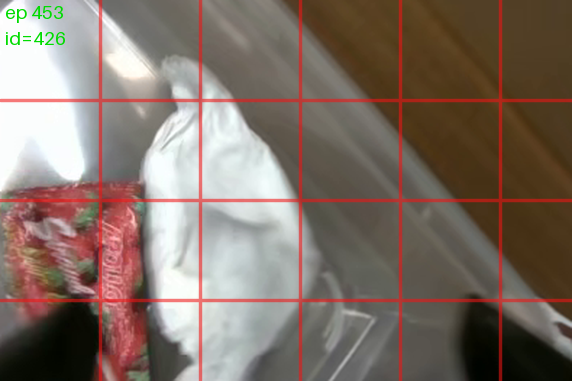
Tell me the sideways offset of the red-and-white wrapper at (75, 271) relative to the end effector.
left: 3.2 inches
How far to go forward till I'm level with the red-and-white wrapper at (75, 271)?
3.1 inches
